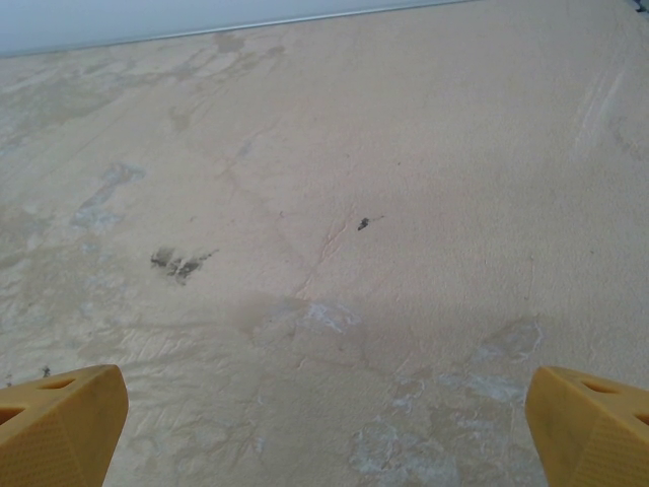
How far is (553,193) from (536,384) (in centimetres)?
14.8

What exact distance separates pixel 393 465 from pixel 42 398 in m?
0.113

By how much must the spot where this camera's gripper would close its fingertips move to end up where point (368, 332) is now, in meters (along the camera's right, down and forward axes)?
(0.019, 0.005, 0.078)

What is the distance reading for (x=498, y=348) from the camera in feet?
0.527

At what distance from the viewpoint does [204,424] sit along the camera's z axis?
0.156 meters

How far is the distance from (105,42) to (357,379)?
16.62 inches

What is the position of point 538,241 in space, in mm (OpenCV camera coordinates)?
(103, 0, 189)

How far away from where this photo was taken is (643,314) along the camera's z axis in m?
0.162

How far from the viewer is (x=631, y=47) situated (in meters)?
0.279

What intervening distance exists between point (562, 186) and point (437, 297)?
0.320ft

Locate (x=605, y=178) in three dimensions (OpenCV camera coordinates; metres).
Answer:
(0.150, -0.033, 0.209)

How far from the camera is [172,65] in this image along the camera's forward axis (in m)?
0.346

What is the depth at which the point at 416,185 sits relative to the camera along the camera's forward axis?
22.2cm

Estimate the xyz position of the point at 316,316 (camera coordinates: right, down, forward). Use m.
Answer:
(-0.002, 0.034, 0.179)

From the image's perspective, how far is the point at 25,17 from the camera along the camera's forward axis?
0.467m

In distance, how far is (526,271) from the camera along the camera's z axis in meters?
0.181

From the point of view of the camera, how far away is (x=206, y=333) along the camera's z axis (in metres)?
0.181

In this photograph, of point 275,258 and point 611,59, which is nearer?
point 275,258

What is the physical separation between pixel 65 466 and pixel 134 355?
10.9cm

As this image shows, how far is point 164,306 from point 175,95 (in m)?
0.193

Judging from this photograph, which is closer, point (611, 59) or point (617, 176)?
point (617, 176)

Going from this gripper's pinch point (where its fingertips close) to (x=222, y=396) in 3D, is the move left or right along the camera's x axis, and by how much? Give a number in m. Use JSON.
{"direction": "left", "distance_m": 0.041}

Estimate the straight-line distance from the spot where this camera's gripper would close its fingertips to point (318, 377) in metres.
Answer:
0.072

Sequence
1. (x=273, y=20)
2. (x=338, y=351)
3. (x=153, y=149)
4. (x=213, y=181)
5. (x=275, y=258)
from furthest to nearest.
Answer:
(x=273, y=20)
(x=153, y=149)
(x=213, y=181)
(x=275, y=258)
(x=338, y=351)

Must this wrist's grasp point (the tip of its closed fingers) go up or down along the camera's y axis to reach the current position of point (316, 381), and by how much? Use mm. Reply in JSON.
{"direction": "down", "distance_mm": 23}

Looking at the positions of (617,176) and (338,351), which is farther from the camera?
(617,176)

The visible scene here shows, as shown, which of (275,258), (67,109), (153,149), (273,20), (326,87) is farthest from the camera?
(273,20)
